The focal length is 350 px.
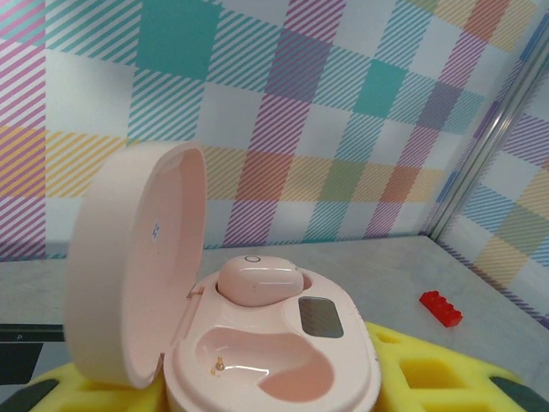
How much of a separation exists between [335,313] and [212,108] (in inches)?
17.20

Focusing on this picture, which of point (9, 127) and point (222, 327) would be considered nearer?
point (222, 327)

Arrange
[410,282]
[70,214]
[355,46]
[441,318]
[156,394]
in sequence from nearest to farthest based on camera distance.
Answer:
[156,394], [70,214], [355,46], [441,318], [410,282]

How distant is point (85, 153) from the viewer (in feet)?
1.39

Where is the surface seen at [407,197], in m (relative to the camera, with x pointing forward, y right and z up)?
(0.814, 0.307, 0.020)

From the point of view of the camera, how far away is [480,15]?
61.9 centimetres

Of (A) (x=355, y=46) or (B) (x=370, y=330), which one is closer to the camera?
(B) (x=370, y=330)

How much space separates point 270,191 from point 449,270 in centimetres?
45.2

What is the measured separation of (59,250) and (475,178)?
879 millimetres

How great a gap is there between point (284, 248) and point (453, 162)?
0.49m

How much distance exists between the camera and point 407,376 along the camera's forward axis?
68 mm

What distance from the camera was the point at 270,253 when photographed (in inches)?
24.11

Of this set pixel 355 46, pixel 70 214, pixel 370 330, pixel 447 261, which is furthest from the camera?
pixel 447 261

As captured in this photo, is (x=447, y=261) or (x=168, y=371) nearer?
(x=168, y=371)

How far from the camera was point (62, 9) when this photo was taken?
344 mm

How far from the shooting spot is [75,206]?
0.45 m

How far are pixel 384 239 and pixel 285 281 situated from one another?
0.76m

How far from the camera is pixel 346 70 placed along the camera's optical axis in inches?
21.50

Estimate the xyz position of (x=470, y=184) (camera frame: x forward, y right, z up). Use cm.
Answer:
(85.3, 47.7, 5.2)

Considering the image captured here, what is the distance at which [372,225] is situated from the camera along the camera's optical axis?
80.1 cm

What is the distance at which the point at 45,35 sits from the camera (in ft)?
1.14

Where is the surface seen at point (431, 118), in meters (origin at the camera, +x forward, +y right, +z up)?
(0.707, 0.317, 0.176)

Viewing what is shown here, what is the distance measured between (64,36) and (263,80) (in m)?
0.24
